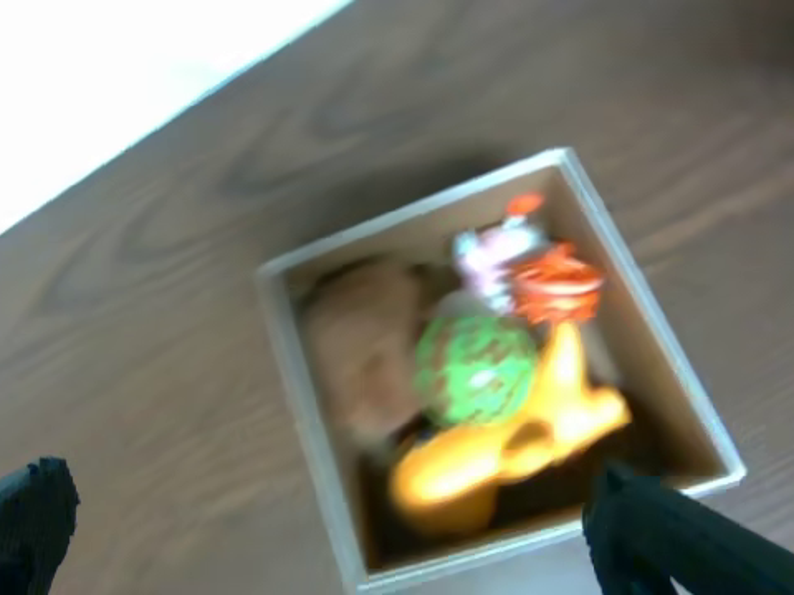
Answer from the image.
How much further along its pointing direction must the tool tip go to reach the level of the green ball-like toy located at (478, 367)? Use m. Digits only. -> 0.162
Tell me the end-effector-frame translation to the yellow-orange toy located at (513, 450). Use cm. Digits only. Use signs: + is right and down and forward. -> (+10.7, +13.2, +15.6)
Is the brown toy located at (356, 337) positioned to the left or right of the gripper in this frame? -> right
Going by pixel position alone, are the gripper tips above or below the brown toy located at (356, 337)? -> below
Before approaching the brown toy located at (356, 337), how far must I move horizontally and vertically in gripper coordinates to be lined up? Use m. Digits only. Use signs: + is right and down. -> (+0.022, +0.087)
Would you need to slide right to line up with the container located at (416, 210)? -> yes
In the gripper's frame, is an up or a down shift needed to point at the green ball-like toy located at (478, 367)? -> down
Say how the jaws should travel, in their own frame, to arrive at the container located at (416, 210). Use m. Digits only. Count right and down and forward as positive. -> (+0.058, +0.022, +0.240)
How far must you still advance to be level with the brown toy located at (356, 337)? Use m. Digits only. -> 0.201
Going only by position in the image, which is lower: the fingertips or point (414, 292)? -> the fingertips
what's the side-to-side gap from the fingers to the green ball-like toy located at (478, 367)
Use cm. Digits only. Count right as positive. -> +8.2
